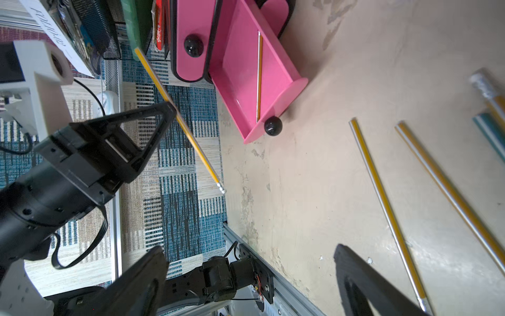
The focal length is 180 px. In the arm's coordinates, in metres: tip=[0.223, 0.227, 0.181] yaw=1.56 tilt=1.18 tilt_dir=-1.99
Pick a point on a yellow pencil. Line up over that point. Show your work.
Yellow pencil: pixel (407, 260)
Where the gripper would land: (418, 210)
Offset right in the image ≈ -0.003 m
Offset up in the image ≈ -0.047 m
Image right, in the arm's axes = (cos(yaw), sin(yaw)) = (cos(1.56), sin(1.56)) = (0.011, 1.000)
Image up, in the arm's axes = (-sin(yaw), cos(yaw)) = (-1.000, 0.011)
Move = offset right · image right + offset up · image up = -0.003 · (0.011, 1.000) + (-0.047) · (-1.000, 0.011) = (0.047, -0.004) m
Goal = tip + move = (0.223, 0.227) + (0.047, -0.004) = (0.270, 0.223) m
Length of the move = √(0.047² + (-0.004)²) = 0.047 m
Already lined up (within 0.02 m)? 0.047 ≥ 0.02, so no
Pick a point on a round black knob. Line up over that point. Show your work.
Round black knob: pixel (193, 44)
Where the gripper would land: (418, 210)
Offset right in the image ≈ -0.224 m
Offset up in the image ≈ 0.200 m
Image right, in the arm's axes = (cos(yaw), sin(yaw)) = (cos(1.56), sin(1.56)) = (0.011, 1.000)
Image up, in the arm's axes = (-sin(yaw), cos(yaw)) = (-1.000, 0.011)
Move = offset right · image right + offset up · image up = -0.224 · (0.011, 1.000) + 0.200 · (-1.000, 0.011) = (-0.202, -0.222) m
Goal = tip + move = (0.223, 0.227) + (-0.202, -0.222) = (0.021, 0.005) m
Length of the move = √((-0.202)² + (-0.222)²) = 0.300 m
Already lined up (within 0.02 m)? 0.300 ≥ 0.02, so no
